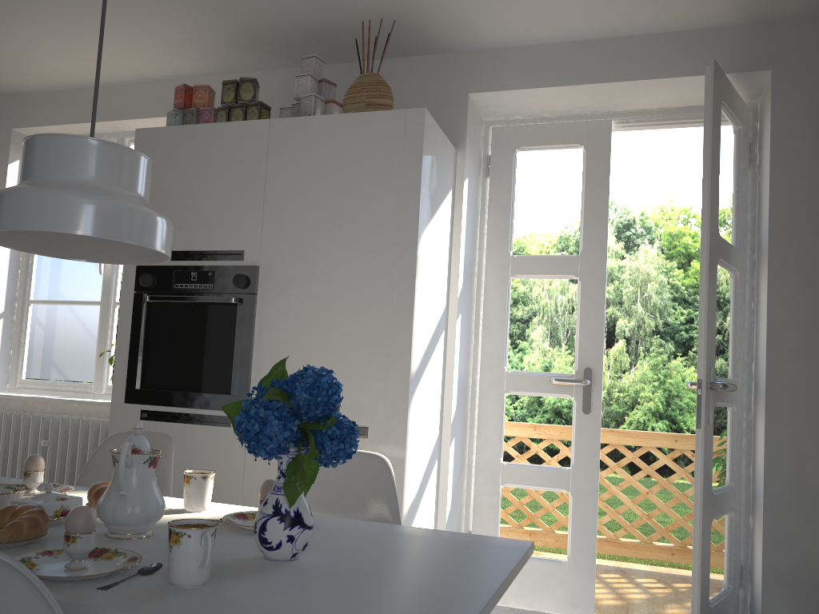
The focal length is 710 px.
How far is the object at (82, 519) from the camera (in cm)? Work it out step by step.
Edge pixels: (65, 520), (96, 519)
Real size: about 5.1 cm
Apparent size = sqrt((96 - 65)^2 + (520 - 519)^2) = 31 px
Distance = focal length * real size / apparent size = 710 * 5.1 / 31 = 116.8 cm
